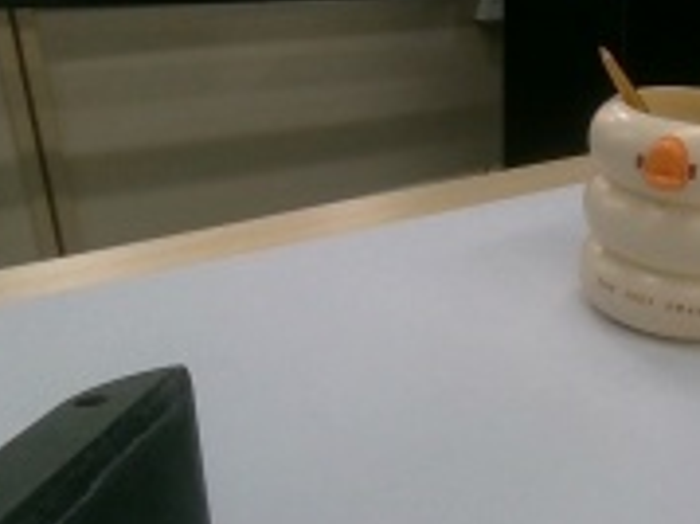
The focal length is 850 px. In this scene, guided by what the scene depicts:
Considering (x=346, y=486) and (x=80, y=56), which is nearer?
(x=346, y=486)

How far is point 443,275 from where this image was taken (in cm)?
44.4

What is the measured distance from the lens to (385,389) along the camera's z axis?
1.126 feet

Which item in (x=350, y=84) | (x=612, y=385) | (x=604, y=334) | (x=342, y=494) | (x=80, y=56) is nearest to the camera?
(x=342, y=494)

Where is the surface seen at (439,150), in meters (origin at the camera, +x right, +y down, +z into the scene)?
(0.204, -0.246, 1.908)

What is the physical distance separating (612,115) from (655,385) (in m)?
0.12

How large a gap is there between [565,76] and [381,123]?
437mm

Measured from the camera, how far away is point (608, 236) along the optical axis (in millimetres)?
371

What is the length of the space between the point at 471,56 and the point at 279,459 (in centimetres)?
168.8

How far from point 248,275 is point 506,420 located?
180 mm

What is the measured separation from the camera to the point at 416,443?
1.003 feet

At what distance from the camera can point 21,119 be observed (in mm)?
1467

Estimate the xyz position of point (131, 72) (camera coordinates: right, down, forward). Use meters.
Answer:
(-0.351, -0.310, 1.542)

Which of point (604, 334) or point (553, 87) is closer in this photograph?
point (604, 334)

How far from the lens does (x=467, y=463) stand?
0.29 meters

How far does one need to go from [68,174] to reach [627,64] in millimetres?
989

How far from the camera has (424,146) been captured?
1.88 metres

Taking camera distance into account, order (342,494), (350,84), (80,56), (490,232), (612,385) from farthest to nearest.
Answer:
(350,84), (80,56), (490,232), (612,385), (342,494)

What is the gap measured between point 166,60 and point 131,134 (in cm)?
14.0

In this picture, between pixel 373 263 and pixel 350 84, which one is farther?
pixel 350 84

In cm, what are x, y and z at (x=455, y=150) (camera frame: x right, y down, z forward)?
(24.1, -25.0, 193.0)

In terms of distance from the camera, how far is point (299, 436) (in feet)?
1.03

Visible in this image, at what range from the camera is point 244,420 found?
326 millimetres
